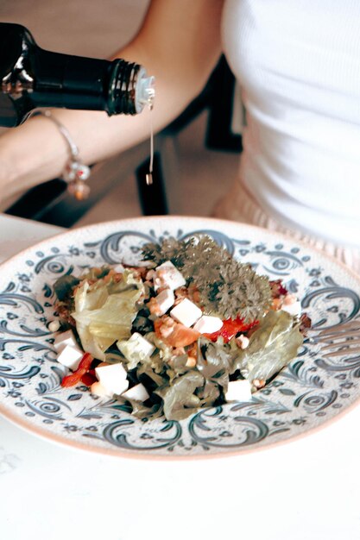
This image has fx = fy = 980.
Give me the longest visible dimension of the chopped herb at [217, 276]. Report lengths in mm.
90 mm end to end.
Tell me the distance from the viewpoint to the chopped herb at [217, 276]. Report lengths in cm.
About 65.7 cm from the camera.
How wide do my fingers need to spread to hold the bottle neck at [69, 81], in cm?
I'd put it at 3.1 cm.
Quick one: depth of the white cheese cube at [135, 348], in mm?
I'd estimate 633 mm.
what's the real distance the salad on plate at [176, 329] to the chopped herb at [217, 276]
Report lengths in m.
roughly 0.046 m
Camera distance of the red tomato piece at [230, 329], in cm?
The red tomato piece at [230, 329] sits about 66.0 cm away.
